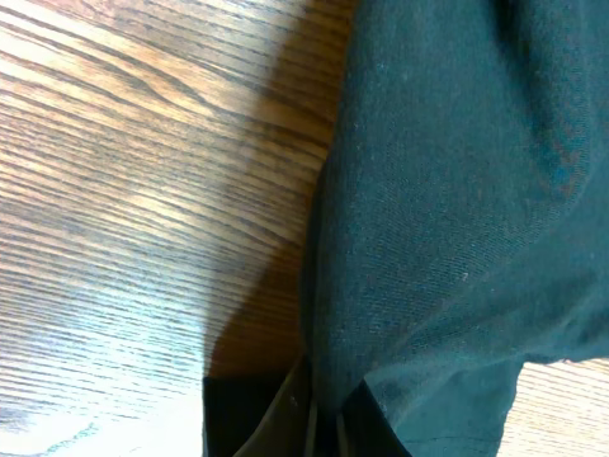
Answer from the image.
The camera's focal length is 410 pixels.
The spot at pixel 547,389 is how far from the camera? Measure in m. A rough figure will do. 0.23 m from the camera.
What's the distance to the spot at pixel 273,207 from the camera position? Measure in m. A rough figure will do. 0.18 m.
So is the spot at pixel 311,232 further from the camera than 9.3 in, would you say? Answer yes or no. No.
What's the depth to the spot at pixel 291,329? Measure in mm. Its depth is about 193 mm.
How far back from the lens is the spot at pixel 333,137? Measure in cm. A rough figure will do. Maybe 17 cm.
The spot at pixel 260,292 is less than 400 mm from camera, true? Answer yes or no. Yes.
